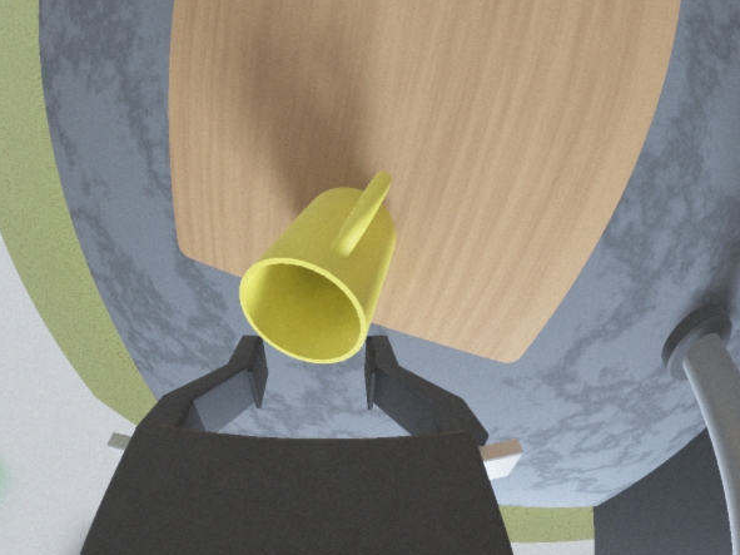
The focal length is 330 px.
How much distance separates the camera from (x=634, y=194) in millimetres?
176

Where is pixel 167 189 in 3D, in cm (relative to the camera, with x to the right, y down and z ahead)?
(-19.1, -8.3, 26.0)

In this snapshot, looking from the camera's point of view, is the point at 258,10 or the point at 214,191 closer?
the point at 258,10

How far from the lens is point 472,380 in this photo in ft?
1.02

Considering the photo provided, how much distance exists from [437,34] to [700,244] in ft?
0.87

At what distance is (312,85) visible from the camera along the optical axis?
0.19m

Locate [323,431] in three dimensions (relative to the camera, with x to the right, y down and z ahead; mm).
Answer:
(-65, 228, 445)

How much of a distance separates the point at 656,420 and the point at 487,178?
421 mm

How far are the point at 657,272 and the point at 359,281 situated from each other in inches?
9.85

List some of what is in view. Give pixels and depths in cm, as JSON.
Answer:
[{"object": "mug", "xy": [307, 296], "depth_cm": 22.8}]

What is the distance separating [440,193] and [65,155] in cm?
44.0

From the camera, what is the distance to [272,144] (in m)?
0.22

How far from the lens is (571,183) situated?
18.7 centimetres

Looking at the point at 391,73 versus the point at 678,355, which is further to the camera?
the point at 678,355

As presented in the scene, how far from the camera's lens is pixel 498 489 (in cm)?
46.4

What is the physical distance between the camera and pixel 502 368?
29.4 centimetres

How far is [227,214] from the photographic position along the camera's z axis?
262mm

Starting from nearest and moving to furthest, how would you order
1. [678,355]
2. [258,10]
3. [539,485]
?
[258,10] → [678,355] → [539,485]
